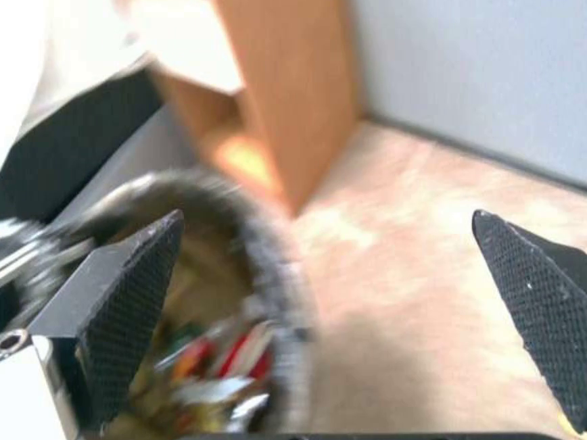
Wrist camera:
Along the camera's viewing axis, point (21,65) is 646 millimeters out.
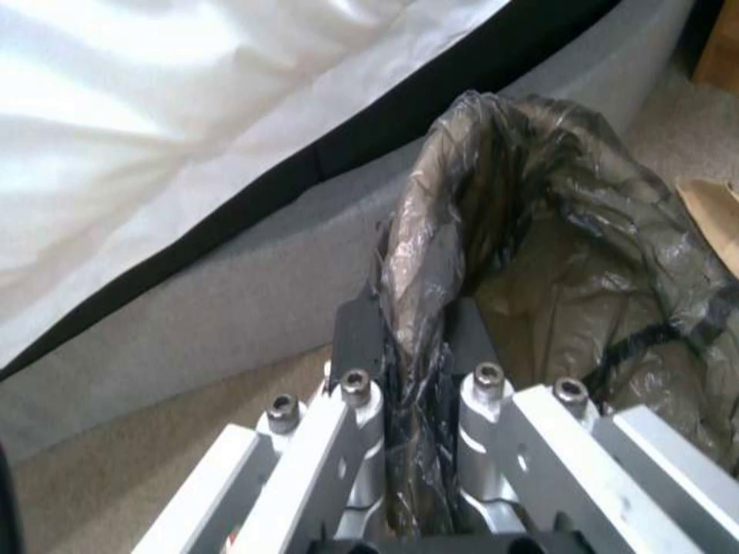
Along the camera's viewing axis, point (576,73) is 467 millimeters out.
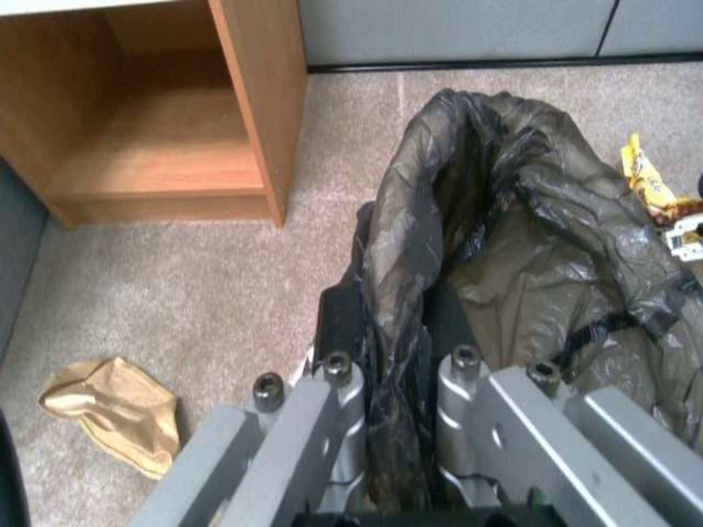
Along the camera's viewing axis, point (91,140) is 630 millimeters out.
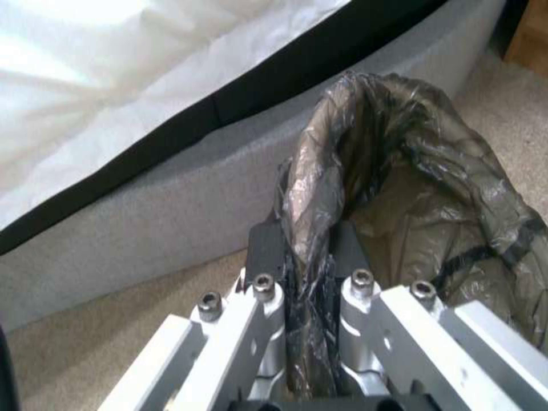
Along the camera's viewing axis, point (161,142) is 363 millimeters out.
